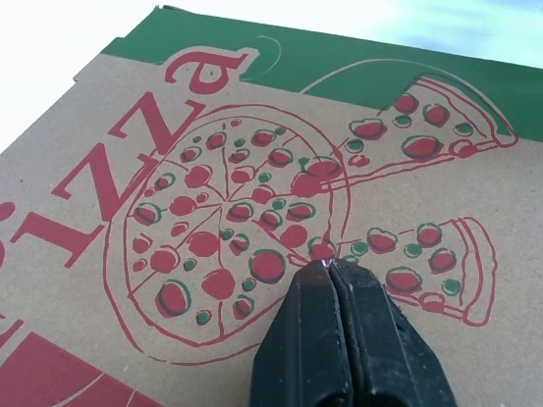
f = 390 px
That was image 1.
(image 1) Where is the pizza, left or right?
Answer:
right
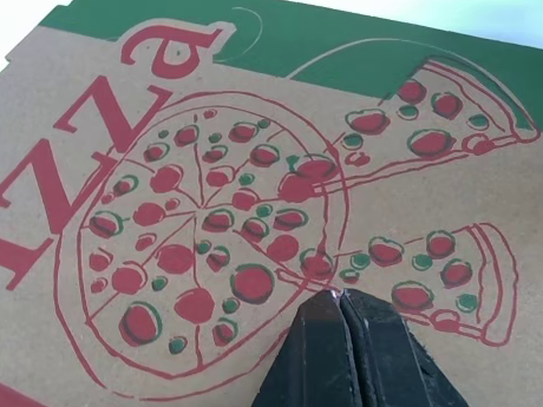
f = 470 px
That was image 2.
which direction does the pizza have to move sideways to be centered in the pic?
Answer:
left
